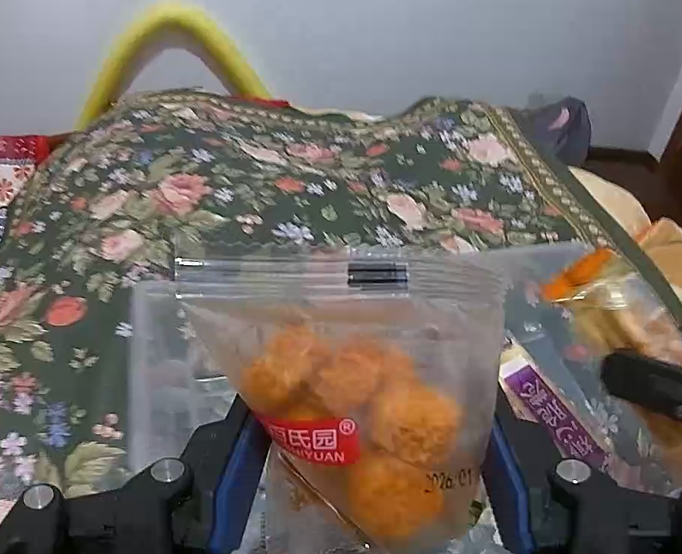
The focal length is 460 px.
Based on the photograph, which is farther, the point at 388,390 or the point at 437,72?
the point at 437,72

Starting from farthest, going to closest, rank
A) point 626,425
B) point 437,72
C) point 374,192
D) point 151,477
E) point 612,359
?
point 437,72 → point 374,192 → point 626,425 → point 612,359 → point 151,477

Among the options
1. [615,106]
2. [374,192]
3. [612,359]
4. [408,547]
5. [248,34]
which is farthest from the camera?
[615,106]

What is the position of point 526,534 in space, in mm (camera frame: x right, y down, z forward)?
(30, 43, 62)

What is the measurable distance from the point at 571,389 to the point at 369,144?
374 millimetres

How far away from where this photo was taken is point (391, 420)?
86mm

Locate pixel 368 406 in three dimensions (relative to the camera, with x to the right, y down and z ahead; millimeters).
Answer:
(5, 24, 84)

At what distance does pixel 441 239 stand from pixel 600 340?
222mm

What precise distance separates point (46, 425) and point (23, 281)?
149 mm

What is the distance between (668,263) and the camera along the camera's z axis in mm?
362

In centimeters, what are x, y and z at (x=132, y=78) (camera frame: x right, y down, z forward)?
(-61.1, -56.6, 114.1)

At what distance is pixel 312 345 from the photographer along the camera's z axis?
0.270 ft

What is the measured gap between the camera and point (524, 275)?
0.249 meters

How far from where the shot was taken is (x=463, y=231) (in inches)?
14.89

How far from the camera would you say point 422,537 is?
9.3cm

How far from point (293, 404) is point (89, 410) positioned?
19.3 centimetres

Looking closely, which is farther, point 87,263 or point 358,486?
point 87,263

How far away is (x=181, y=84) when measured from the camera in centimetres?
120.6

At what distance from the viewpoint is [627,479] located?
0.213 m

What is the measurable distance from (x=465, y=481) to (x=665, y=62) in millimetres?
2211

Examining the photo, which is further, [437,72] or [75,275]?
[437,72]

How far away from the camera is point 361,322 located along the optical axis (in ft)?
0.275

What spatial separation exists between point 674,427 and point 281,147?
0.477 metres
